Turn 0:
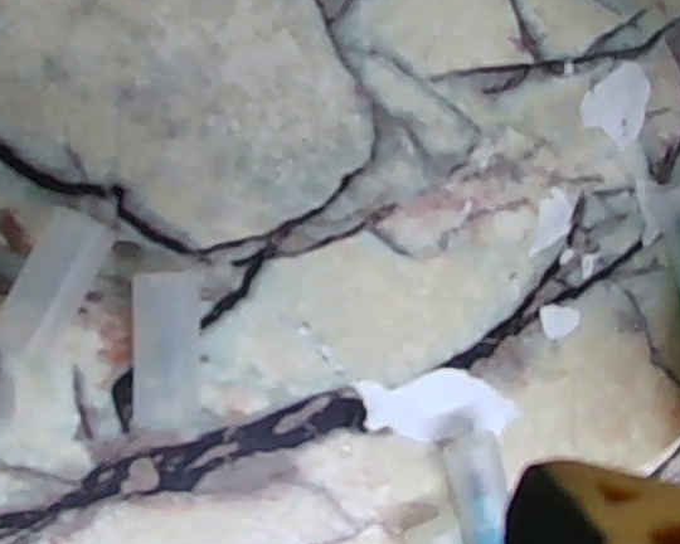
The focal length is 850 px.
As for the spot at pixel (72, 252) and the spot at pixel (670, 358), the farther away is the spot at pixel (670, 358).
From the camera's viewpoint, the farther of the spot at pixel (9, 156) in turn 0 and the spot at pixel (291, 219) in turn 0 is the spot at pixel (291, 219) in turn 0.
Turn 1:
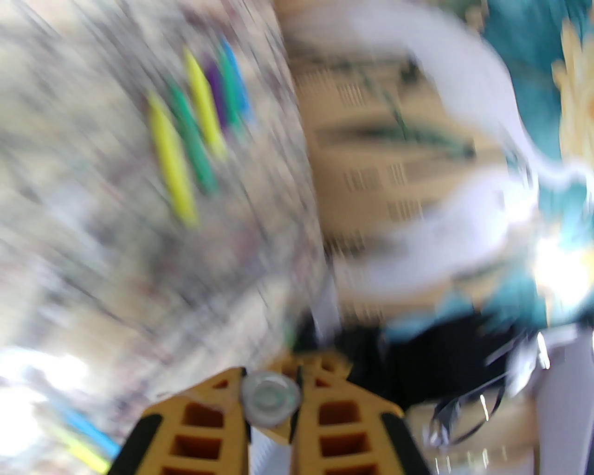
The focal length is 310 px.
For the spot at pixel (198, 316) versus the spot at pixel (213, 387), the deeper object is the spot at pixel (198, 316).
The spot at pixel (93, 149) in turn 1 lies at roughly 0.197 meters from the camera.
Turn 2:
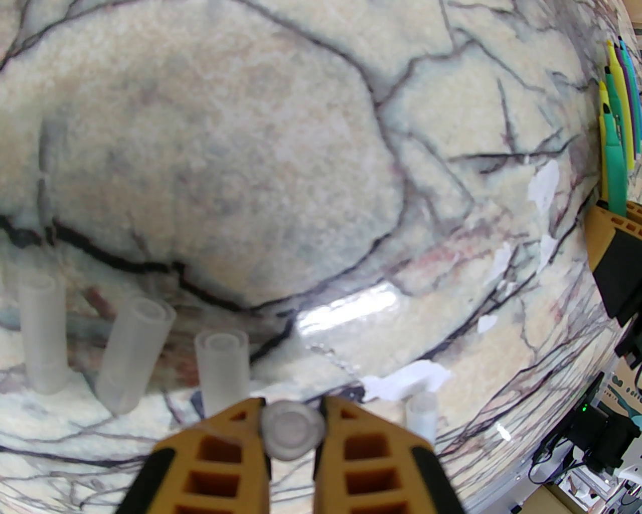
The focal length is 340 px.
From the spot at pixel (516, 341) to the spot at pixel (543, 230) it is 0.065 meters.
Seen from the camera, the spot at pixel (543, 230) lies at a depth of 0.133 meters.
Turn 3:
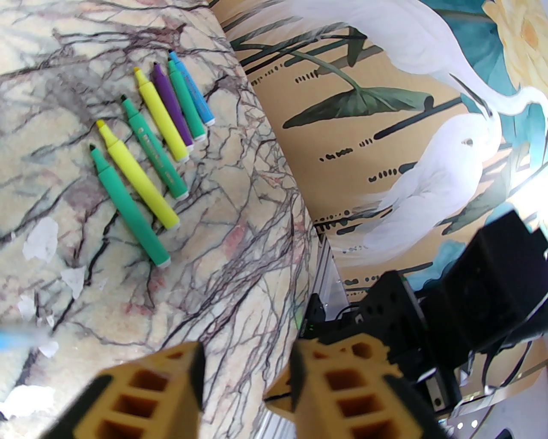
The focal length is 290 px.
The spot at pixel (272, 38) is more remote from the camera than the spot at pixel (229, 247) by 0.207 meters.
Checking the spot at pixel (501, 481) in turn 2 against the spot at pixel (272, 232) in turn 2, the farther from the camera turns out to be the spot at pixel (501, 481) in turn 2.
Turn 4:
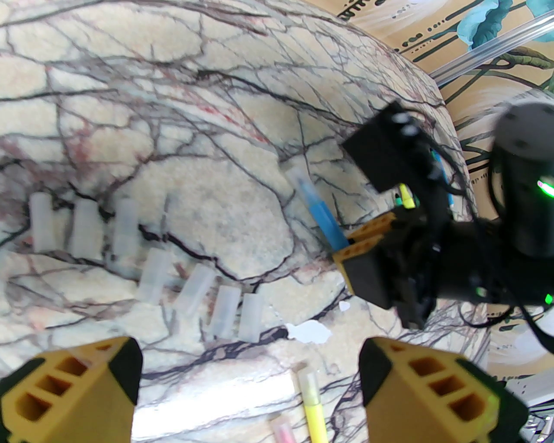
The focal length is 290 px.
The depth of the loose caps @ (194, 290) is 0.183 meters.
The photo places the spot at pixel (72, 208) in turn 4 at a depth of 0.161 meters.
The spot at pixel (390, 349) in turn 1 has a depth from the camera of 0.187 meters.
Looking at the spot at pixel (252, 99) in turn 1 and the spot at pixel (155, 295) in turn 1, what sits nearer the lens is the spot at pixel (155, 295) in turn 1.
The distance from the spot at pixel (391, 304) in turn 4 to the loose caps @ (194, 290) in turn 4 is 0.146 meters.
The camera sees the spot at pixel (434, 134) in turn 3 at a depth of 0.525 meters.
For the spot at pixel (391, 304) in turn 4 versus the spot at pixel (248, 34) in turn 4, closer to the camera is the spot at pixel (391, 304) in turn 4.
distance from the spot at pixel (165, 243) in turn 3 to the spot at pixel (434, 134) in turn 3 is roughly 0.600 meters
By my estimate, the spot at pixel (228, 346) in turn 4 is 0.192 meters from the camera.
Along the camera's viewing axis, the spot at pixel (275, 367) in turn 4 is 0.206 meters out.
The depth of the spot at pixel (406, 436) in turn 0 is 0.226 meters.
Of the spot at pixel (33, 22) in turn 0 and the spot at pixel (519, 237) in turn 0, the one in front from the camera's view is the spot at pixel (33, 22) in turn 0.
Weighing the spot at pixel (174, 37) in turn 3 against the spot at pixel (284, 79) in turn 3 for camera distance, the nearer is the spot at pixel (174, 37) in turn 3.
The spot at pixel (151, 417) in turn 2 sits 0.098 meters from the camera.
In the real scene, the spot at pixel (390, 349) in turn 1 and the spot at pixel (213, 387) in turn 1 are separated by 0.153 meters, point to point.
